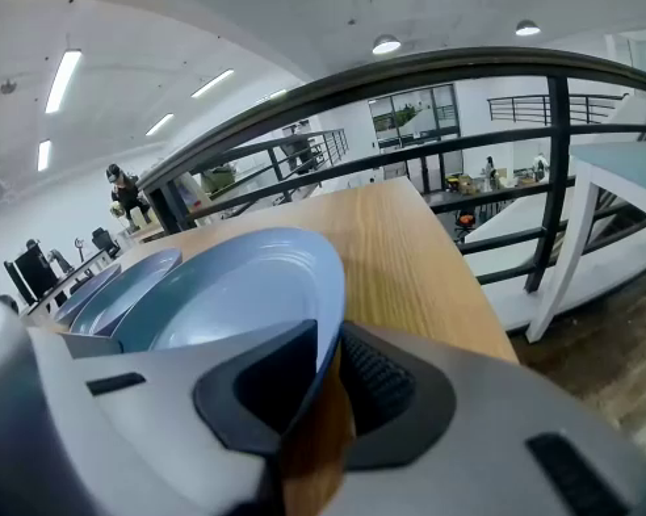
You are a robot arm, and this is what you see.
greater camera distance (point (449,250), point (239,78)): point (239,78)
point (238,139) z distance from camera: 0.479 m
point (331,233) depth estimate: 0.264 m
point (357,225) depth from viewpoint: 0.260 m
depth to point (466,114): 4.143 m
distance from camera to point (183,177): 0.709 m
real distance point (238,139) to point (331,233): 0.450 m
